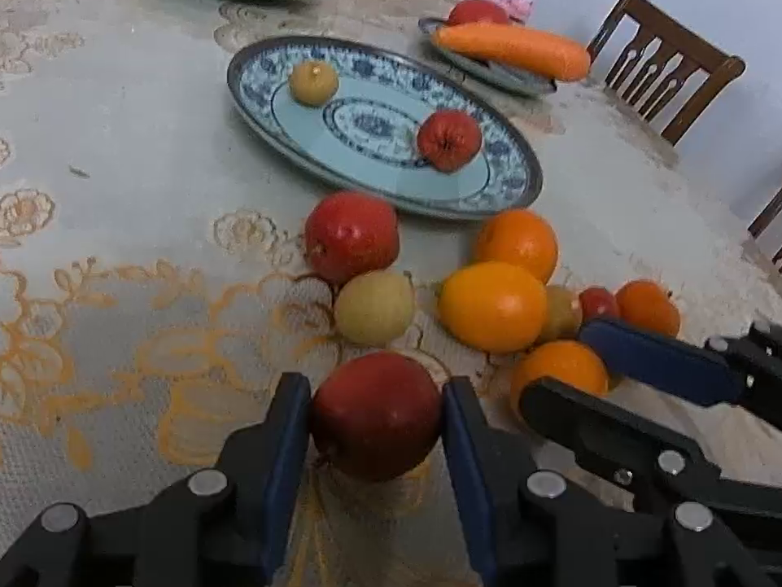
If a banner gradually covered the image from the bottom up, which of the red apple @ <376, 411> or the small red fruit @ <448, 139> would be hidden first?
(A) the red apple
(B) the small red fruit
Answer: A
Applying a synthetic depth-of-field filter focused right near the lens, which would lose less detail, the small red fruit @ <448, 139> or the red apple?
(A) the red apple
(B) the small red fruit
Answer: A
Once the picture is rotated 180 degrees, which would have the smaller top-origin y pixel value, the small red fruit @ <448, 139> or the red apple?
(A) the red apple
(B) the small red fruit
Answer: A
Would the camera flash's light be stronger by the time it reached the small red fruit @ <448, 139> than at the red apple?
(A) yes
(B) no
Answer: B
